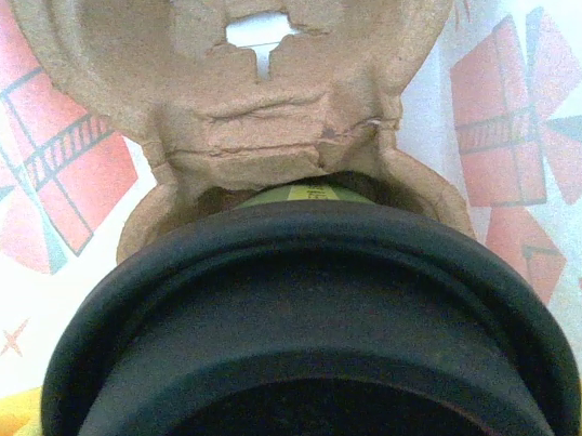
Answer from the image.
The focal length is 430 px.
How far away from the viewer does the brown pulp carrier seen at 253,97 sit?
Around 11.9 cm
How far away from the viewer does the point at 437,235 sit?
Around 6.2 cm
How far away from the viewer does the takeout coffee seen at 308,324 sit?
Around 5.3 cm
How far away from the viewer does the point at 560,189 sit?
Around 15.9 cm
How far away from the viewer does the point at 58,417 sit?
Around 6.9 cm
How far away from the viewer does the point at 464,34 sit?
Around 14.2 cm
